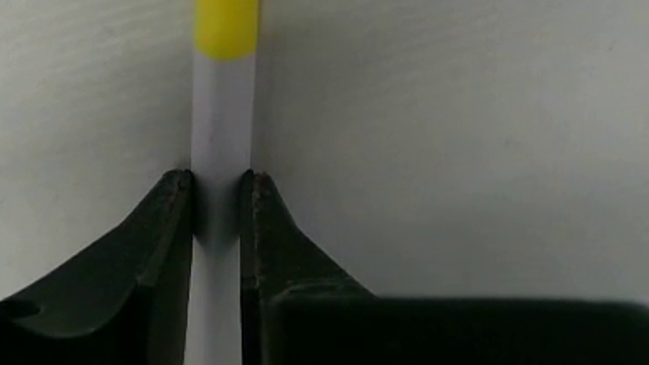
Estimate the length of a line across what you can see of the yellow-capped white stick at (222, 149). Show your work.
Real span ≈ 1.3 cm
Opposite edges: (192, 148), (251, 150)
Apparent span = √((251 − 192)² + (150 − 148)²) = 59 px
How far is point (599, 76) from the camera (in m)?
0.14
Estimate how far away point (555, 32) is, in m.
0.14
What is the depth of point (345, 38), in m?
0.14
